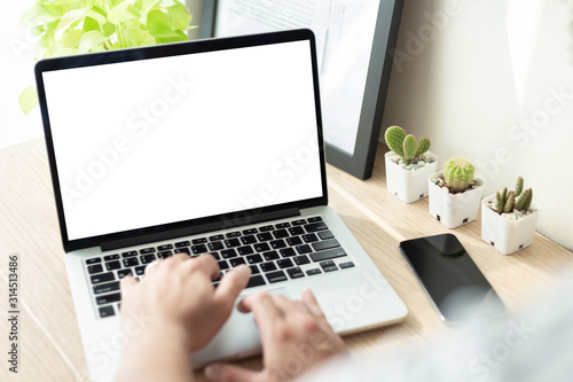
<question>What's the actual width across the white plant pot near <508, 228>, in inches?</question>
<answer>2.3 in or so.</answer>
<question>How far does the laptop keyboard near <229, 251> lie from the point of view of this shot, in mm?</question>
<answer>Depth: 997 mm.</answer>
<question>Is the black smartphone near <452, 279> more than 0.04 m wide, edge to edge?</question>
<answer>yes</answer>
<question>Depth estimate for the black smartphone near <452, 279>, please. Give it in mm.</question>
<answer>Roughly 981 mm.</answer>
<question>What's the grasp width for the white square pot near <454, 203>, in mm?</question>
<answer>About 57 mm, judging by the image.</answer>
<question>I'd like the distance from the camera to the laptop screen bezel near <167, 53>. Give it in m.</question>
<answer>I'd say 0.992 m.</answer>
